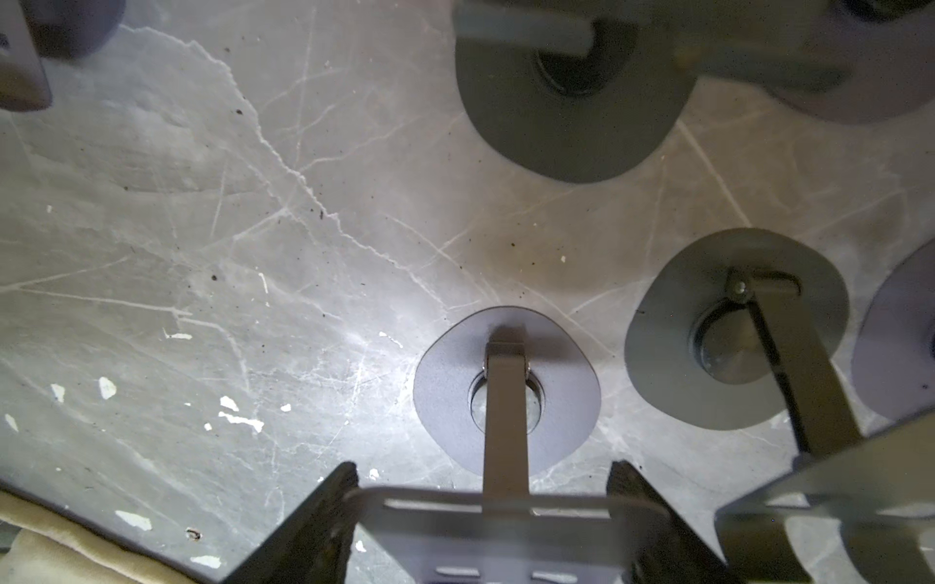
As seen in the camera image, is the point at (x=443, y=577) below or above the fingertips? Below.
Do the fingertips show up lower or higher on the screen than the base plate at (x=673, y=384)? Lower.
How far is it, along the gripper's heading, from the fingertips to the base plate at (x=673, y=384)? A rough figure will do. About 5 centimeters.
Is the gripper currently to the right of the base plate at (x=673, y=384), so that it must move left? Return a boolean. False
